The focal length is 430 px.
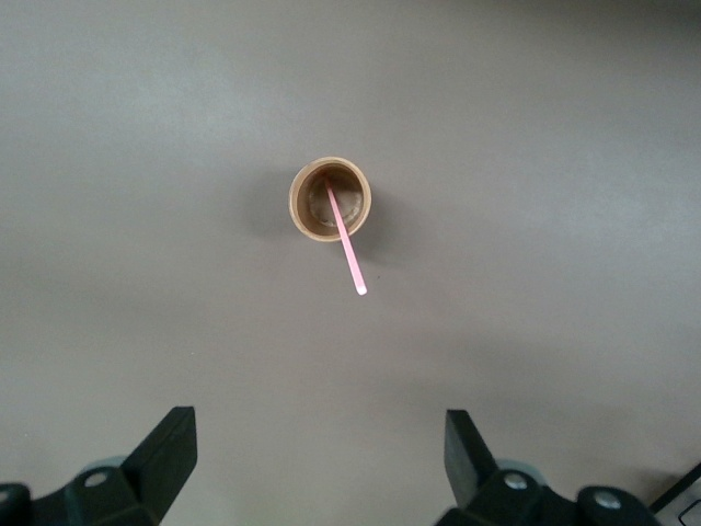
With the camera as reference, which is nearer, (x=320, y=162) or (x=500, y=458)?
(x=320, y=162)

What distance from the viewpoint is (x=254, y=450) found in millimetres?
591

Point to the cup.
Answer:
(324,202)

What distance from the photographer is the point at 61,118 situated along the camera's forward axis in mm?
526

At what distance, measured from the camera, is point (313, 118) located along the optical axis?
1.724 feet

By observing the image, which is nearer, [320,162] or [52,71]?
[320,162]

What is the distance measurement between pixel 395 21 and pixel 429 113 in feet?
0.38

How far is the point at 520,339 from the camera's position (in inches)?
22.23

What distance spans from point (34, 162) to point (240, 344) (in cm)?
34.9

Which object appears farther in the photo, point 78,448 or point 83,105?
point 78,448

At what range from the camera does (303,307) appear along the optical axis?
0.56m

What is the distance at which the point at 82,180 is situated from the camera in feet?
1.76

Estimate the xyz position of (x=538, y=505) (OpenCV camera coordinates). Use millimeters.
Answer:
(43, 56, 97)

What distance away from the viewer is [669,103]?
520mm

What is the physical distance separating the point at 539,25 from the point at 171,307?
0.58 metres

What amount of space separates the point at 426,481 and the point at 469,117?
0.50 m

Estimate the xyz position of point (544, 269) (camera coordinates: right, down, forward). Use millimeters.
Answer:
(250, 6, 551)

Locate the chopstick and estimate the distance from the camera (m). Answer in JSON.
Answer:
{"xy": [346, 244], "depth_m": 0.404}

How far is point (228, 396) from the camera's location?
0.58 meters
